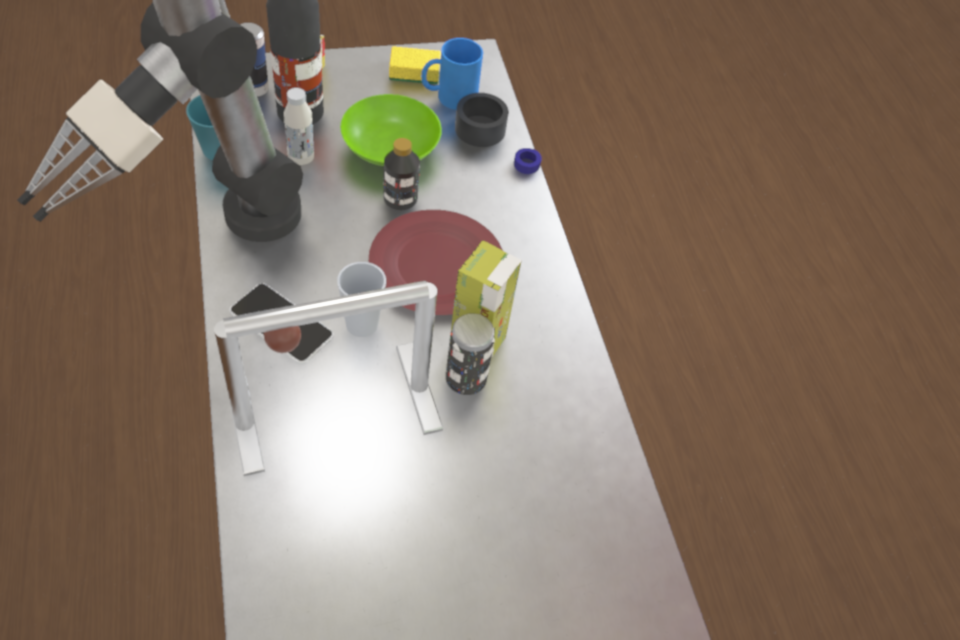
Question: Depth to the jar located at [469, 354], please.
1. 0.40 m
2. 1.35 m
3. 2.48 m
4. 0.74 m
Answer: 2. 1.35 m

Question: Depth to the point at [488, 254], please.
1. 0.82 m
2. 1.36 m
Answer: 2. 1.36 m

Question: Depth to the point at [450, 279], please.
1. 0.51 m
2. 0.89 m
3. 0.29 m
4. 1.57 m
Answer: 4. 1.57 m

